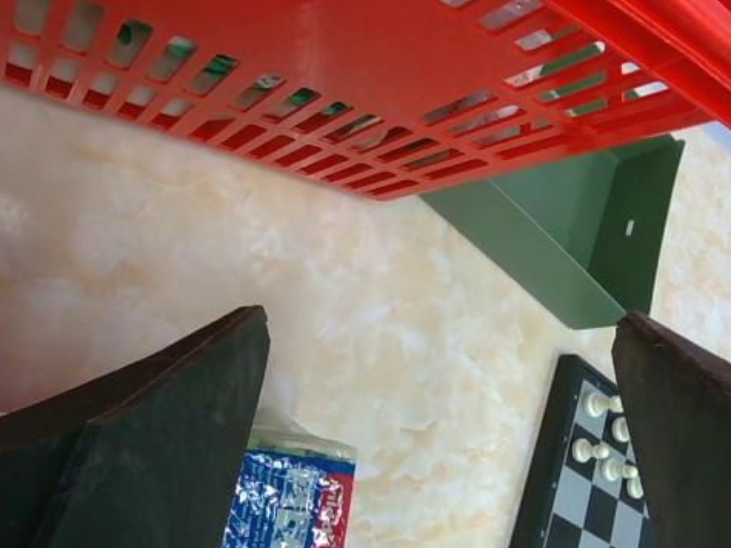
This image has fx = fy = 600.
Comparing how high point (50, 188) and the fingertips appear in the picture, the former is higher.
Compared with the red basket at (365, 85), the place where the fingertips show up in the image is lower.
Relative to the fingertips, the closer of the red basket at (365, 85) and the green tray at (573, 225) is the red basket.
